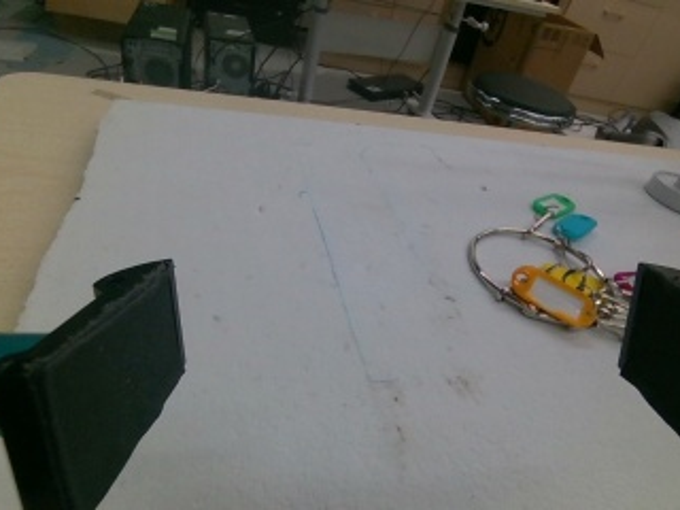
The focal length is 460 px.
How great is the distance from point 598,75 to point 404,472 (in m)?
2.98

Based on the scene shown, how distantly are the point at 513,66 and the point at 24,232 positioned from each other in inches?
93.63

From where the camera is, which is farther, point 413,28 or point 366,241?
point 413,28

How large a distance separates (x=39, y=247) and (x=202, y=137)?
5.24 inches

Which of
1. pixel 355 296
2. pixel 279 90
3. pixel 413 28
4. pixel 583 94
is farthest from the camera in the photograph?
pixel 583 94

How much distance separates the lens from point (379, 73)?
2493mm

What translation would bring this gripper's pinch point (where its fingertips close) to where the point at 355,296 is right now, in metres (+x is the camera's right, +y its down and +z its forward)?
(-0.005, 0.014, 0.124)

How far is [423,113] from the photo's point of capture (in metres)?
2.09

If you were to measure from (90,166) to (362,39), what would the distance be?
7.360 ft

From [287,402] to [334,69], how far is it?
2523 mm

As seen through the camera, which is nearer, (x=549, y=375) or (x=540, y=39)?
(x=549, y=375)

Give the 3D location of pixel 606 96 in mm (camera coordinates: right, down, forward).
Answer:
(1553, -922, 2617)

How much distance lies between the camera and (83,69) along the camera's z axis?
6.223 feet

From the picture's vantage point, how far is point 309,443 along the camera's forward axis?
6.77 inches

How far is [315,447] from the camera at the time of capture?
0.17 metres

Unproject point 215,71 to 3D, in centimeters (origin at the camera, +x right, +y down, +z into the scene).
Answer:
(-40.9, -60.8, 153.4)

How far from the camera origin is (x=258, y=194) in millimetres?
290

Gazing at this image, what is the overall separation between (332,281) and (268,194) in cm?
8.3

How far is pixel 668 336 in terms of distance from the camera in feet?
0.27

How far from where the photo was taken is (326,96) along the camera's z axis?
2.18 metres

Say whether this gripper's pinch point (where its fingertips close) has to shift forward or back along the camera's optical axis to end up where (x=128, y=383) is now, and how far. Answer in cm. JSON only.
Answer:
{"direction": "back", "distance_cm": 4.2}

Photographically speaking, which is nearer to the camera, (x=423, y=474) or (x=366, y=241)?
(x=423, y=474)

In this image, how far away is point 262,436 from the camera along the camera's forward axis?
170mm

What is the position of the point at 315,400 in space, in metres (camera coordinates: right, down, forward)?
(-0.010, 0.058, 0.186)

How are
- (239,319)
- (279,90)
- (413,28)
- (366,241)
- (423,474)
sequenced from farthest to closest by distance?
(413,28)
(279,90)
(366,241)
(239,319)
(423,474)

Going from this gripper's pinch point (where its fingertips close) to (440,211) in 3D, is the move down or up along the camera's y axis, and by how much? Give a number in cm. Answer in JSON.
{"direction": "up", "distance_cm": 3.8}

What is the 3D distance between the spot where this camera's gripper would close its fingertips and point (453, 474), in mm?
101
